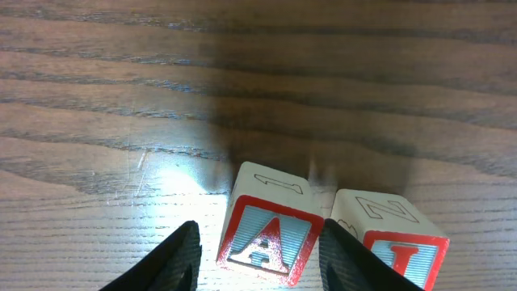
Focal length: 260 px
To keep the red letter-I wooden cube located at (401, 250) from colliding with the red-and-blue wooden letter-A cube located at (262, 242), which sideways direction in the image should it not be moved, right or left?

Left.

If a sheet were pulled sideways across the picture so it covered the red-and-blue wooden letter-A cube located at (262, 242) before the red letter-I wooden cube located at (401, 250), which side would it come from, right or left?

Left.

